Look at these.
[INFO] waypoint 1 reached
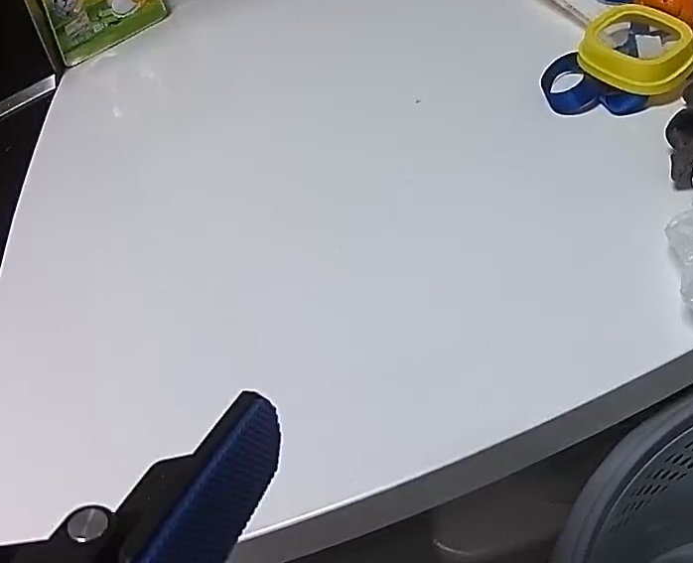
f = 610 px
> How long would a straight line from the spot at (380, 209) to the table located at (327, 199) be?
3.4 cm
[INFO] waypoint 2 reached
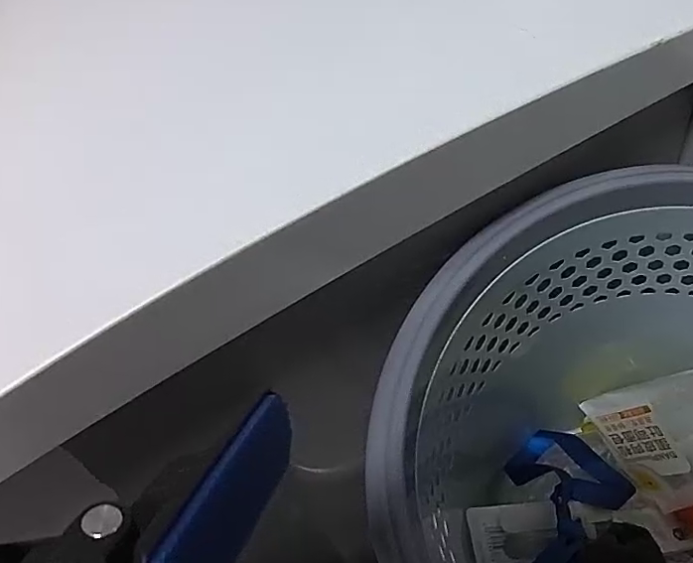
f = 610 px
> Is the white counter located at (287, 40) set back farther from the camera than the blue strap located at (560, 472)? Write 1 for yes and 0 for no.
0
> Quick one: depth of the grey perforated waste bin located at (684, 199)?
24.9 cm
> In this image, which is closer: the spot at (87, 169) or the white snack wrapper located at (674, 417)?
the spot at (87, 169)
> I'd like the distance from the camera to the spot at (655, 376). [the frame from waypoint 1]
22.3 cm
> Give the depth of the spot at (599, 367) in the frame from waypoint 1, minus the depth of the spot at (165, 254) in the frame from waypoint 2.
4.0 cm
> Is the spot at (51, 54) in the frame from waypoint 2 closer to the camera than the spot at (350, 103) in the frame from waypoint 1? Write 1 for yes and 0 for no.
1
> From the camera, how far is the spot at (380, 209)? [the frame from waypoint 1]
31.9 cm
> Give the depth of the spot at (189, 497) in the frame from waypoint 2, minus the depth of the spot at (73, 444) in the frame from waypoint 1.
-18.5 cm
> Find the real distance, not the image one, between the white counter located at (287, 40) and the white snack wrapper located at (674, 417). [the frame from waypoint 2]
30.5 cm
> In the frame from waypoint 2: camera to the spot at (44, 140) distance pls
23.6 cm
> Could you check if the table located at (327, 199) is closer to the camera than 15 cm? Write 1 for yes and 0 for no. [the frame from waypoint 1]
0
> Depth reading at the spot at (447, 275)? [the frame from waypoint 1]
27.8 cm
